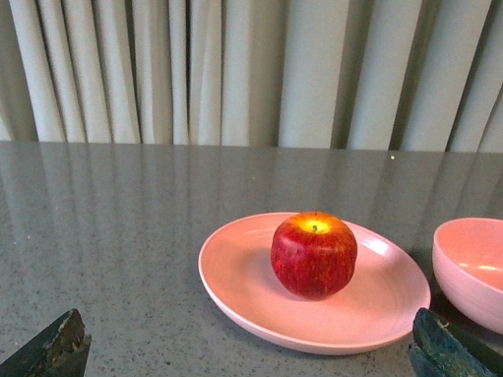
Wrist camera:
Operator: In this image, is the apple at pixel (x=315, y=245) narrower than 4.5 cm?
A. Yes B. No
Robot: B.
